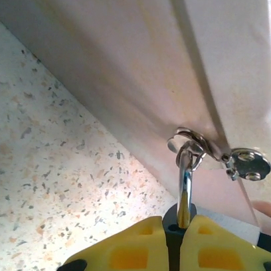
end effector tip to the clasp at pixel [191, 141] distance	1.3 inches
